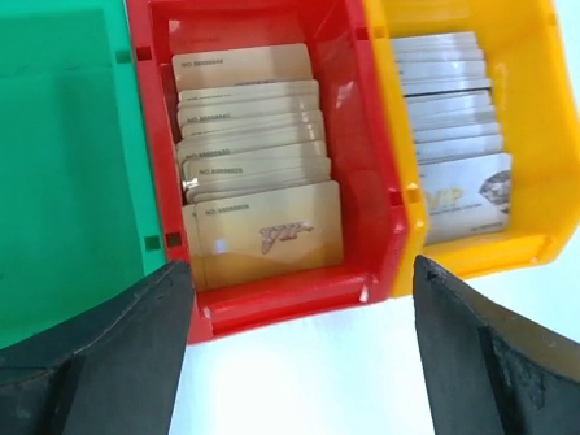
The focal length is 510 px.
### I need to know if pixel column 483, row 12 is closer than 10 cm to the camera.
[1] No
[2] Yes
1

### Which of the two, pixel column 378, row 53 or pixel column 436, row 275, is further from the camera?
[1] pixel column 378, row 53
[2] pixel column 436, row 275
1

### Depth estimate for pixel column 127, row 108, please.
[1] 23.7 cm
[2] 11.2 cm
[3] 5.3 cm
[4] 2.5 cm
1

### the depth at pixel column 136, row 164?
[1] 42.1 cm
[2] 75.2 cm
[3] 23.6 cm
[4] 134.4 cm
3

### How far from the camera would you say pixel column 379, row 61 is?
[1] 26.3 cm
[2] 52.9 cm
1

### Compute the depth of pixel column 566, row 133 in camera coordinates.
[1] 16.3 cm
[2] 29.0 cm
2

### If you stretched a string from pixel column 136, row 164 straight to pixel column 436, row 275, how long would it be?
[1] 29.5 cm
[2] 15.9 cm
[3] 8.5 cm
2

